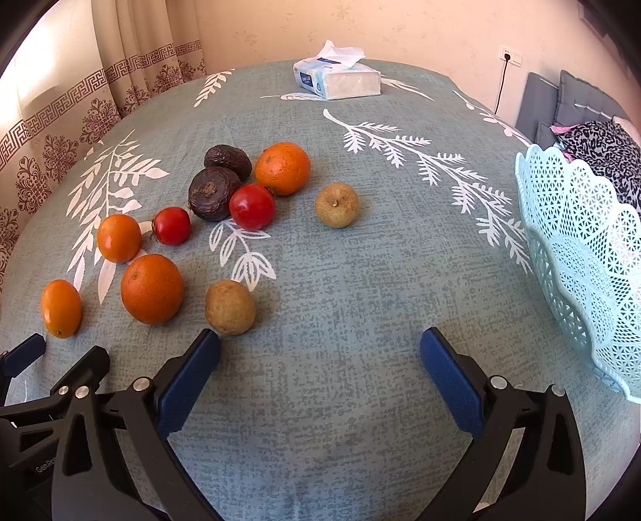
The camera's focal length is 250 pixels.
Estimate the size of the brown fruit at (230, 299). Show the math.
Actual span: about 2.6 cm
Edge pixels: (230, 279), (230, 335)
Span in the image = 335 - 279 = 56 px
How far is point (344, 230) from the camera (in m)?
0.152
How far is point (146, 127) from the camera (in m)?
0.313
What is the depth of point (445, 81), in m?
0.367
